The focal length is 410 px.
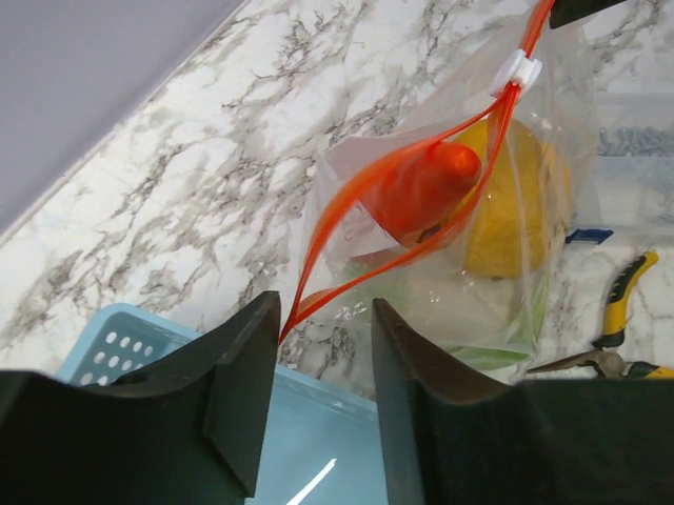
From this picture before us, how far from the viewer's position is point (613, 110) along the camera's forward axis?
1.328ft

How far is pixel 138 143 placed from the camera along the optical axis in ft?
1.43

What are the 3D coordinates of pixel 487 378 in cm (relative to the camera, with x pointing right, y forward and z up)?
(2.8, 7.9, -2.3)

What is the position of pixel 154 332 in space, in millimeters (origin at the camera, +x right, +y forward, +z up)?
(-132, 292, -54)

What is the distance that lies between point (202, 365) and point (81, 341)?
0.23 meters

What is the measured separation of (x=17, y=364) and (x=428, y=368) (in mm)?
405

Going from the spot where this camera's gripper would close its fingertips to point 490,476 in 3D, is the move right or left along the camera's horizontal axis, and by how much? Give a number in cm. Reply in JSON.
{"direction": "right", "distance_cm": 2.2}

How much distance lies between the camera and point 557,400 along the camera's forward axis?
0.03 meters

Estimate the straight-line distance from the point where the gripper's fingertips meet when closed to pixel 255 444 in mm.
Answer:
54

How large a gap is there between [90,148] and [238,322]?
0.42 m

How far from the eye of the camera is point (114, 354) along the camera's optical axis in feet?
0.93

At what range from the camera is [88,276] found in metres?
0.38

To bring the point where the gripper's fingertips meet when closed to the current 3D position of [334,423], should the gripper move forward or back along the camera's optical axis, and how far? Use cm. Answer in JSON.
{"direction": "forward", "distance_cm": 16.3}

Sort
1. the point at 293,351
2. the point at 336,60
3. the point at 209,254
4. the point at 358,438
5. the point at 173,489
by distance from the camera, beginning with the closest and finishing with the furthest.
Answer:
1. the point at 173,489
2. the point at 358,438
3. the point at 293,351
4. the point at 209,254
5. the point at 336,60

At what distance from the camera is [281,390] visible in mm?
324

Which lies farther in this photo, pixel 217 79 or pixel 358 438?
pixel 217 79

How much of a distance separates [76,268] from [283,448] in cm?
25.5

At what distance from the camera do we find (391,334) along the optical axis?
10.5cm

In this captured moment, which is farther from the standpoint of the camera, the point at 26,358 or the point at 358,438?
the point at 26,358

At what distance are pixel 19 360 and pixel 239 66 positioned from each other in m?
0.37

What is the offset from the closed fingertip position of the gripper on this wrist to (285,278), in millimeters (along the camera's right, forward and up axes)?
(-41, 216, 0)

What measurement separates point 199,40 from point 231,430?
0.52 meters

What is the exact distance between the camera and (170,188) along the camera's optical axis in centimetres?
41.0

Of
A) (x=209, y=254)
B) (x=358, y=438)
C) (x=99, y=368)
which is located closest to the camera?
(x=99, y=368)

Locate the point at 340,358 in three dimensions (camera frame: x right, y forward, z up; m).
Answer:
(0.001, 0.335, -0.082)

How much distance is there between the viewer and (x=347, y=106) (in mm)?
435

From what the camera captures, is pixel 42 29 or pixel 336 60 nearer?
pixel 42 29
